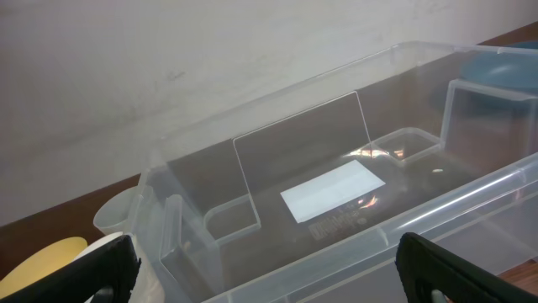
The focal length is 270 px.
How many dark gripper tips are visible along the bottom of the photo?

Two gripper tips

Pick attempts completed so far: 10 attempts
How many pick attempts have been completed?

10 attempts have been completed so far.

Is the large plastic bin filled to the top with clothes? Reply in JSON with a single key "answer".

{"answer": "no"}

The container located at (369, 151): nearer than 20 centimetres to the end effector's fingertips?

No.

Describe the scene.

A large clear plastic bin sits on a dark brown surface in front of a plain pale wall, with a white rectangular patch visible at its bottom. To its left are a yellow object and some whitish objects, and something blue shows at the far right. Two dark gripper tips poke in at the bottom edge of the photo.

